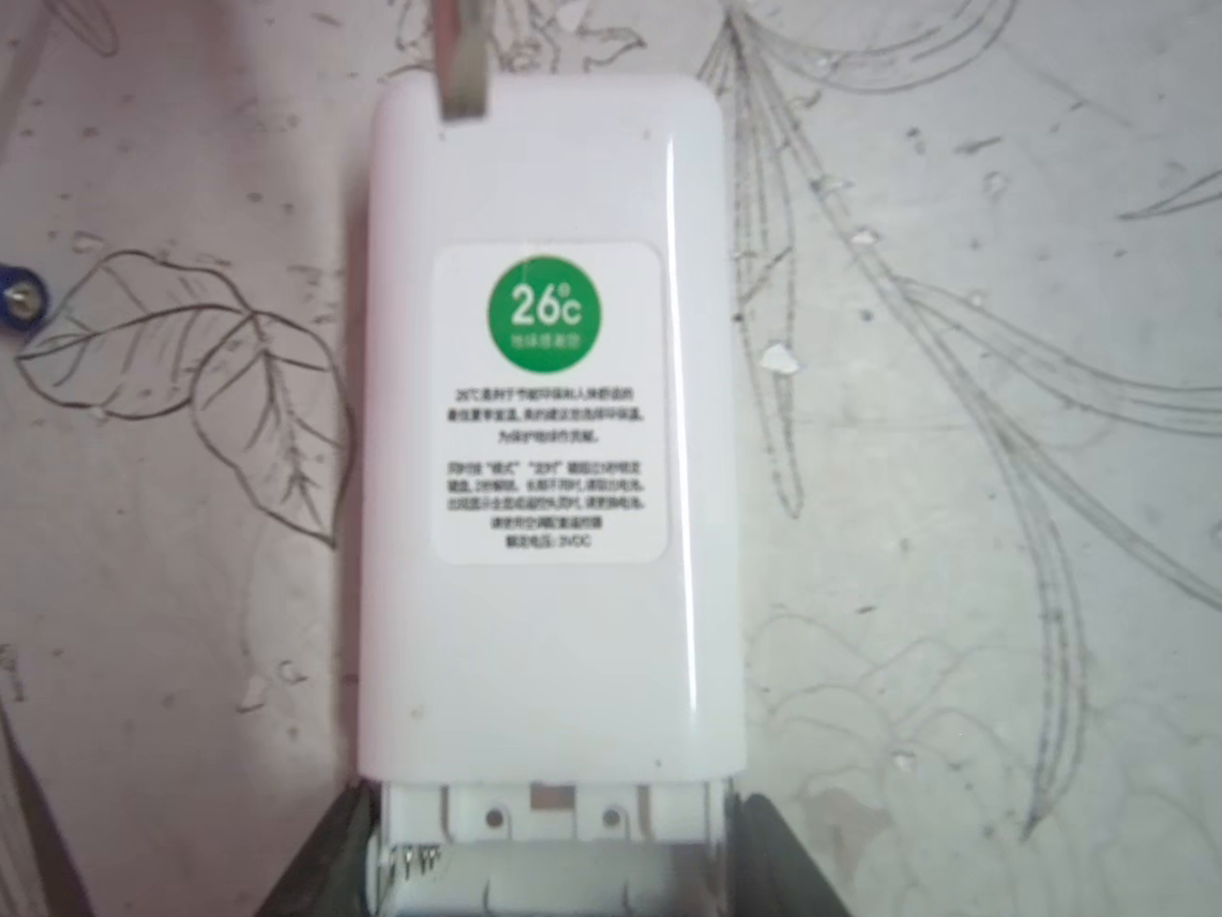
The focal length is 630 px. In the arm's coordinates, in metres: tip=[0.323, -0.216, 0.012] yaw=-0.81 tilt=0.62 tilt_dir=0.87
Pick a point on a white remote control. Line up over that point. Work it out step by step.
White remote control: pixel (544, 429)
Spot straight below the gripper: (545, 839)
Offset right in the image ≈ 0.001 m
Offset up in the image ≈ 0.054 m
Image right, in the arm's axes = (cos(yaw), sin(yaw)) = (cos(-0.81), sin(-0.81)) = (0.689, -0.724)
Image up, in the arm's axes = (-sin(yaw), cos(yaw)) = (0.724, 0.689)
Move = offset right * image right + offset up * image up = 0.001 * (0.689, -0.724) + 0.054 * (0.724, 0.689) = (0.040, 0.036) m
Goal = tip + move = (0.323, -0.216) + (0.040, 0.036) = (0.363, -0.180) m
Distance to move = sqrt(0.040^2 + 0.036^2) = 0.054 m
Lined up before moving (within 0.02 m)? 0.054 >= 0.02, so no
